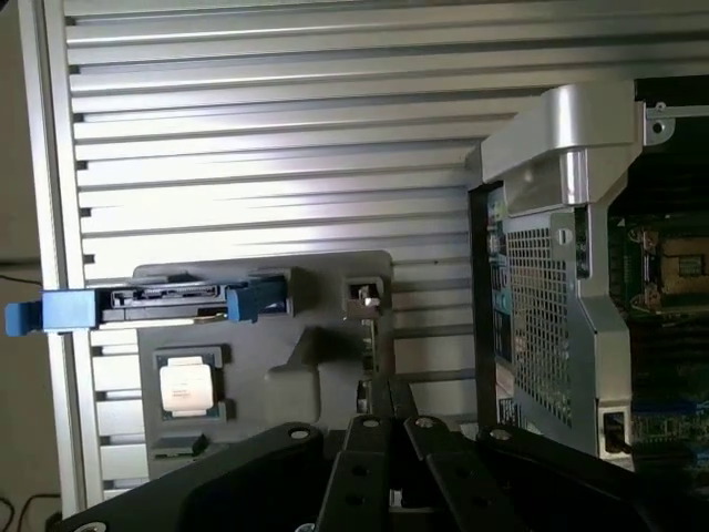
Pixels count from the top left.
(1) Quick check: how far is the disk located at (166, 300) from the spot at (60, 226) (cm)? A rough figure will do. Reply in plain English.
Solution: Taking depth into account, the disk located at (166, 300) and the spot at (60, 226) are 23 cm apart.
(2) Estimate the real-world distance between the spot at (228, 295) and the spot at (510, 356). I need it in cm. A rough figure will do. Reply in plain English.
Solution: The distance of the spot at (228, 295) from the spot at (510, 356) is about 22 cm.
(3) Distance from the spot at (523, 160) to the spot at (319, 194) (cm)? A rough figure will do. Reply in plain English.
Solution: A string stretched from the spot at (319, 194) to the spot at (523, 160) would measure 18 cm.
(4) Distance to the spot at (319, 194) exceeds distance to the spot at (523, 160) by how much (cm)? A rough figure will do. Reply in plain English.
Solution: The difference in camera distance, the spot at (319, 194) minus the spot at (523, 160), is 13 cm.
